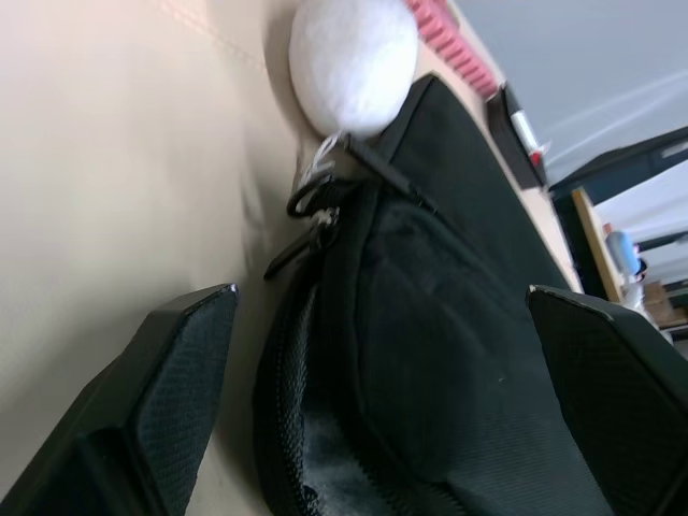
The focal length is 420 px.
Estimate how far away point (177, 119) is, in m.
0.12
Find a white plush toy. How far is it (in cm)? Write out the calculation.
Pixel: (352, 47)
Opposite edges: (290, 68), (414, 68)
Apparent span = 414 − 290 = 124 px
Physical span ≈ 5.1 cm
Distance = focal length × physical span / apparent span = 420 × 5.1 / 124 = 17.3 cm
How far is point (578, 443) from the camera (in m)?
0.08
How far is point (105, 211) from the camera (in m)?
0.10
